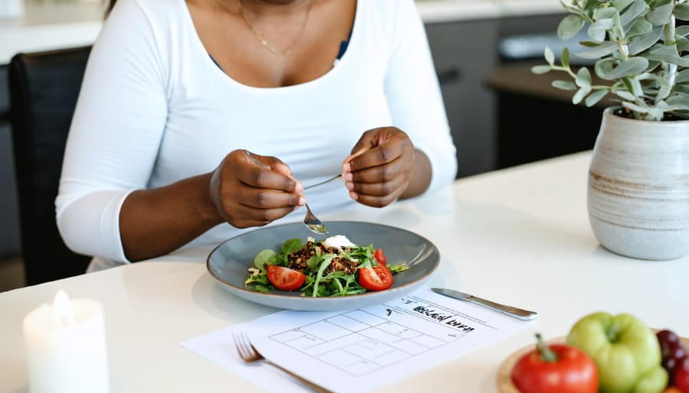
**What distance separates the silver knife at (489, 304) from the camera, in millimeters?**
About 1347 millimeters

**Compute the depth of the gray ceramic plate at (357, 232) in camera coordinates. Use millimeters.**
About 1545 millimeters

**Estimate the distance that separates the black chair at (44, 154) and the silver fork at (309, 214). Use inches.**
About 19 inches

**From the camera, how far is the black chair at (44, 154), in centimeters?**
About 180 centimeters

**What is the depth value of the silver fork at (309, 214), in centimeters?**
About 153 centimeters

